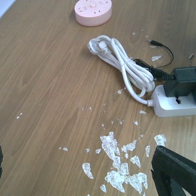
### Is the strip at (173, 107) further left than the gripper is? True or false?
False.

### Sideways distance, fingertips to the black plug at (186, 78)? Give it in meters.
Right 0.158 m.

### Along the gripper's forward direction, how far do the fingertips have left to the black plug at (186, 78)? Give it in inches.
5.8 in.

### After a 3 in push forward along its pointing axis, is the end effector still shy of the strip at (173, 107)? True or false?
True.

